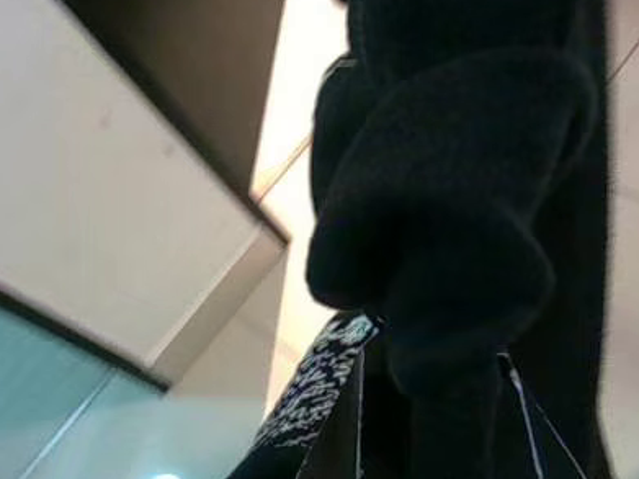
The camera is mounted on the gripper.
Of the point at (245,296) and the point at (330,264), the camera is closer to the point at (330,264).
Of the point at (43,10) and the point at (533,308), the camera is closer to the point at (533,308).
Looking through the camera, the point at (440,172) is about 2.8 inches away.
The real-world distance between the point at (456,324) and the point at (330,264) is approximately 0.7 inches.
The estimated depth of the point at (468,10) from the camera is 3.1 inches.
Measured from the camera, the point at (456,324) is 2.7 inches away.
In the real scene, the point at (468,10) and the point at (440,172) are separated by 0.9 inches, point to point.
